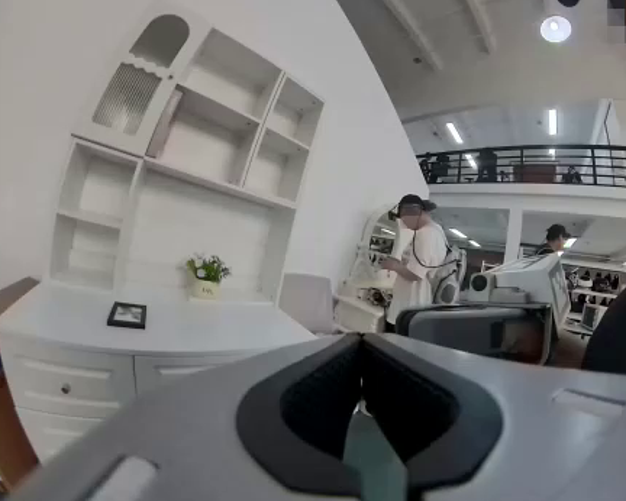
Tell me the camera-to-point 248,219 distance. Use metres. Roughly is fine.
1.3 m
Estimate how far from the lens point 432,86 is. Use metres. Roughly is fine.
3.8 m
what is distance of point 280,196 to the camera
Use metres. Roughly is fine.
1.3 m
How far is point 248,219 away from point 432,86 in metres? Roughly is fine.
5.4 m
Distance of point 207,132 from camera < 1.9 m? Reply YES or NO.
YES
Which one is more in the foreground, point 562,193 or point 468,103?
point 562,193
